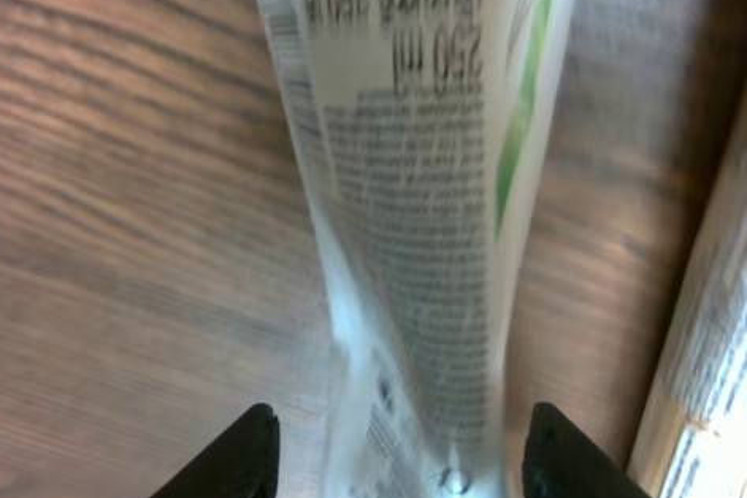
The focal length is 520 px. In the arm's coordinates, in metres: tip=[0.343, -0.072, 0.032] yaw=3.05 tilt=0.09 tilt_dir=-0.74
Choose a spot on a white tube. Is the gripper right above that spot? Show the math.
White tube: at (417, 45)
Spot straight below the gripper: (401, 319)
Error right in the image ≈ 0.003 m
Error up in the image ≈ 0.067 m
Image right, in the arm's axes = (cos(yaw), sin(yaw)) = (cos(3.05), sin(3.05)) = (-0.996, 0.091)
Image up, in the arm's axes = (-sin(yaw), cos(yaw)) = (-0.091, -0.996)
Move = error right × image right + error up × image up = 0.003 × (-0.996, 0.091) + 0.067 × (-0.091, -0.996) = (-0.009, -0.066) m
New position = tip + move = (0.343, -0.072) + (-0.009, -0.066) = (0.334, -0.138) m
Length of the move = √((-0.009)² + (-0.066)²) = 0.067 m
Lined up (within 0.02 m)? 0.067 ≥ 0.02, so no
